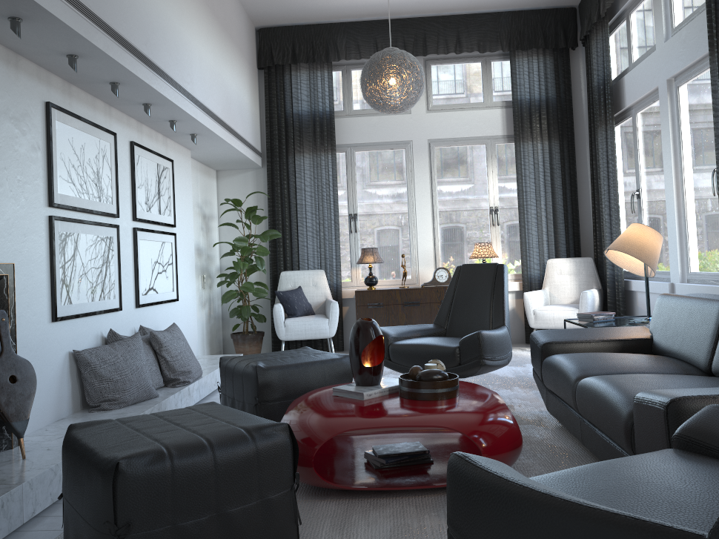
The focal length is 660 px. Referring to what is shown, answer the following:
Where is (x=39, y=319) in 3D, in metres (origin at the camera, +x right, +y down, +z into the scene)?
(-1.51, 0.23, 3.12)

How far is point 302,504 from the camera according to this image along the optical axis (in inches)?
93.3

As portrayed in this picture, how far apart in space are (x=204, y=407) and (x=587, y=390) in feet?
4.76

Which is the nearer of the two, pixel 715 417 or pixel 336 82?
pixel 715 417

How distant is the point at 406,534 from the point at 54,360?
2062 millimetres

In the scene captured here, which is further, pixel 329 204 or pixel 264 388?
pixel 329 204

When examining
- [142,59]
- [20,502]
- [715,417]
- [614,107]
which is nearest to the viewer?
[715,417]

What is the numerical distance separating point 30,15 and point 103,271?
1597 mm

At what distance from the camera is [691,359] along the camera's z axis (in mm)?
2904

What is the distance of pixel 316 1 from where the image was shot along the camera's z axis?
6.00 m

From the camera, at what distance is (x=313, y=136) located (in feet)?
21.5

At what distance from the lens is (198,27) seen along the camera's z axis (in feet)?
14.9

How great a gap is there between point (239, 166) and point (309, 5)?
5.52 feet

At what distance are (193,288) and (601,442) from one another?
3816 mm

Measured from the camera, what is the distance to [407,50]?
6.40m

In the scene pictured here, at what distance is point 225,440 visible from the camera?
1894mm

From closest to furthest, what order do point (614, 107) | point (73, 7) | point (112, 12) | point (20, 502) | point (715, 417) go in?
point (715, 417), point (20, 502), point (73, 7), point (112, 12), point (614, 107)

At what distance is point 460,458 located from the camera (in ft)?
4.37

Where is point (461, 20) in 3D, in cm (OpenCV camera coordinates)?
(101, -247, 641)

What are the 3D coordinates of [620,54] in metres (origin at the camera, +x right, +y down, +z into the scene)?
(2.33, -1.92, 5.79)

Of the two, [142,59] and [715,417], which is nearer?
[715,417]

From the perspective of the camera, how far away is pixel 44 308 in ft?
10.4

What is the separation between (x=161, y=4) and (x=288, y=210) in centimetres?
296
